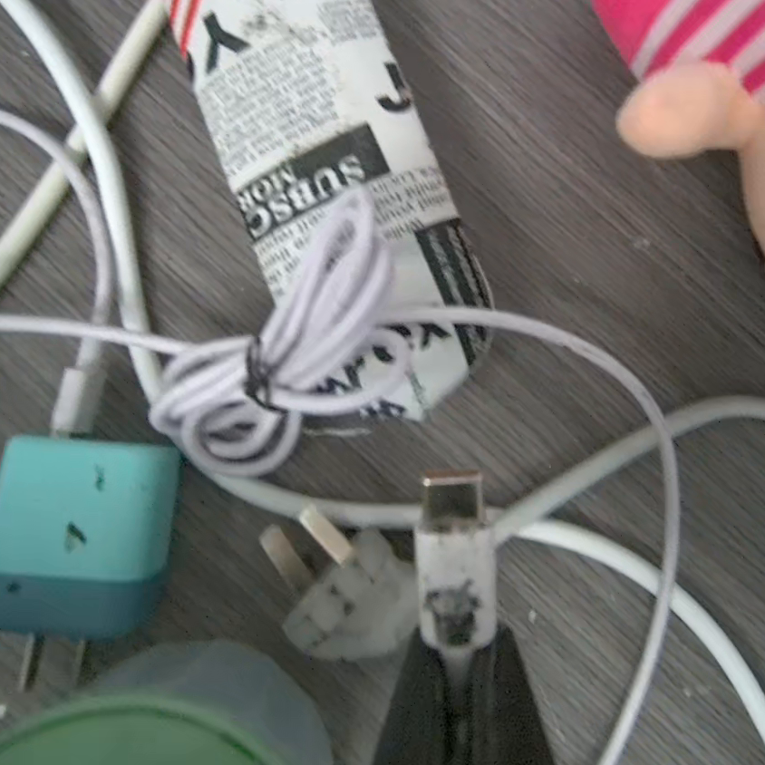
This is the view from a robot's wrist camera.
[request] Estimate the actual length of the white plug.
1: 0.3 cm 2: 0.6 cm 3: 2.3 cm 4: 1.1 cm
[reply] 3
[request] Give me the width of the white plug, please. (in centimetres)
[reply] 1.0 cm
